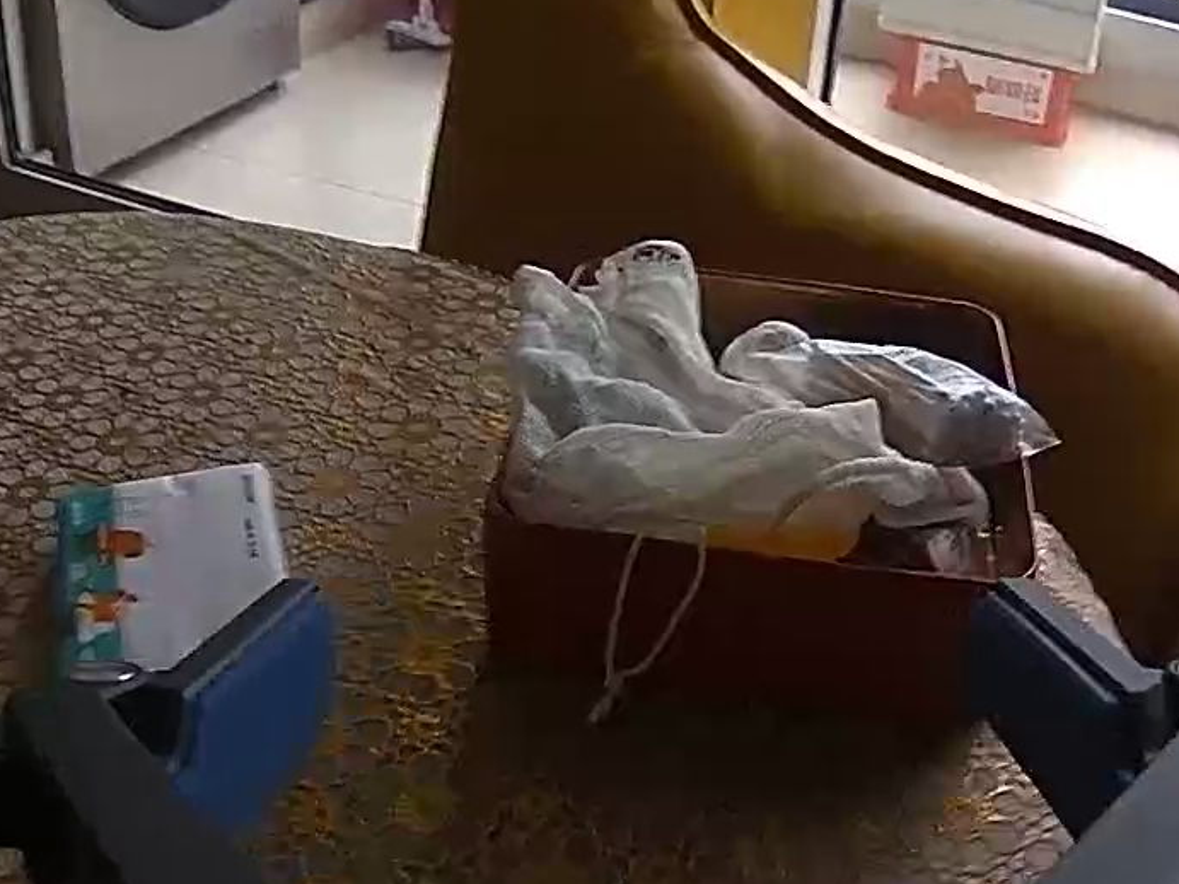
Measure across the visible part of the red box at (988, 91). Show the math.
Physical span ≈ 34.1 cm
Edge pixels: (893, 72), (1070, 109)
Span in pixels = √((1070 − 893)² + (109 − 72)²) = 181 px
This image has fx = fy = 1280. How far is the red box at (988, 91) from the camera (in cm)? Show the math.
Distance = focal length × physical span / span in pixels = 1280 × 34.1 / 181 = 241.1 cm
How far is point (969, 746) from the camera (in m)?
0.40
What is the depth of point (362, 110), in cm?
223.5
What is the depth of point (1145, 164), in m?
2.27
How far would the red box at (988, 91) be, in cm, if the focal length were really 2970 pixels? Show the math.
Distance = focal length × physical span / span in pixels = 2970 × 34.1 / 181 = 559.5 cm
